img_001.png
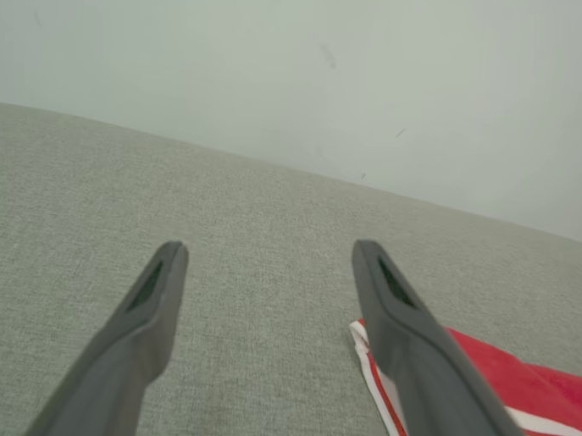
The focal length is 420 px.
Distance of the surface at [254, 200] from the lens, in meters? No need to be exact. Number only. 0.31
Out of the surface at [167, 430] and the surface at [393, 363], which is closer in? surface at [393, 363]
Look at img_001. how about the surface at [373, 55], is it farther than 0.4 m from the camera yes
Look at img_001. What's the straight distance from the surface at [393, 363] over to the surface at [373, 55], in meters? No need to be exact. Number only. 0.52
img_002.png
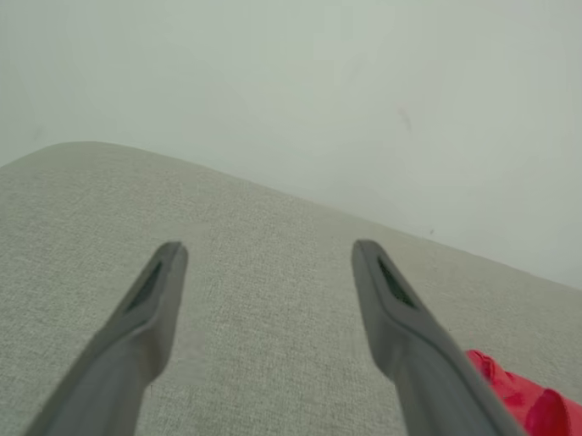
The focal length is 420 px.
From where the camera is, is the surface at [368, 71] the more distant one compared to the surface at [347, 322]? yes
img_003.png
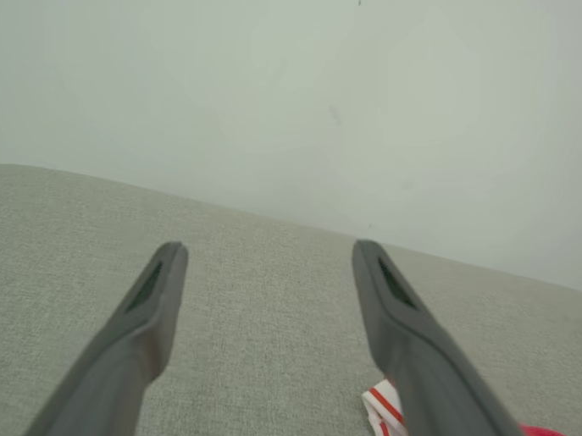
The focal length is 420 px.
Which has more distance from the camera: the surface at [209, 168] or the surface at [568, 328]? surface at [209, 168]
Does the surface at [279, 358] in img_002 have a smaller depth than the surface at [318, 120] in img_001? yes
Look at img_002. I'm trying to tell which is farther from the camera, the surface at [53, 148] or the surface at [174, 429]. surface at [53, 148]
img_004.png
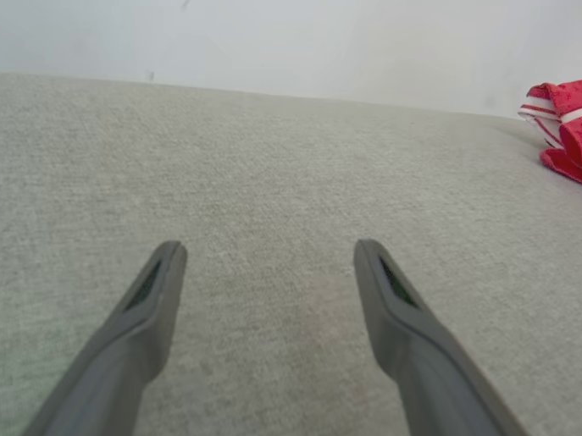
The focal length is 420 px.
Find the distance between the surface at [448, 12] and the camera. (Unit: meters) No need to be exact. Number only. 0.56
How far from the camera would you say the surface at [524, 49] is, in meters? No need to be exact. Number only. 0.67
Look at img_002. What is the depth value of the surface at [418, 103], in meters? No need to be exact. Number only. 0.58
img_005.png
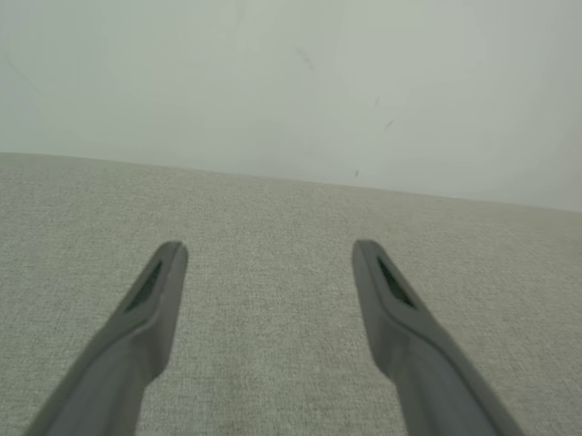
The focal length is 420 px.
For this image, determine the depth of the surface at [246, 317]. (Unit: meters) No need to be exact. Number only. 0.22
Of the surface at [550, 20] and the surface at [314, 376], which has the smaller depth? surface at [314, 376]
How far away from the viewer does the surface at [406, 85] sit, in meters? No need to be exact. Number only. 0.54
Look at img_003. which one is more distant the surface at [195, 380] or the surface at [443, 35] surface at [443, 35]
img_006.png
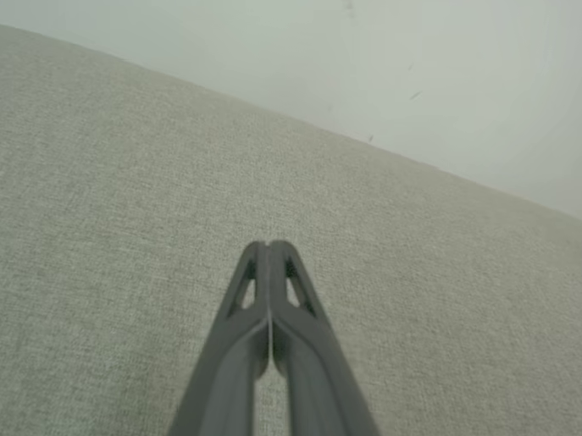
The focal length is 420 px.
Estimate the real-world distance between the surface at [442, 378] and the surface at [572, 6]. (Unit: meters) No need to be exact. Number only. 0.51
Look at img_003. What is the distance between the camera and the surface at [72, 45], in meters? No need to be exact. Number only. 0.52
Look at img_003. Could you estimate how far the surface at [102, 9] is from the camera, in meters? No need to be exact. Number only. 0.50
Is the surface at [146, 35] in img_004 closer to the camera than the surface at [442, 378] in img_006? no
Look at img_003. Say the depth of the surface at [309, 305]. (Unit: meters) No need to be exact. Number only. 0.29
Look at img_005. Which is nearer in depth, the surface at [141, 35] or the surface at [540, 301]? surface at [540, 301]
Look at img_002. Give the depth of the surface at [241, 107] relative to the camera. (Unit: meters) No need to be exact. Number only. 0.62
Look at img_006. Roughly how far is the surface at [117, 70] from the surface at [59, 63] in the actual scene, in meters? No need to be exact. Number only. 0.04
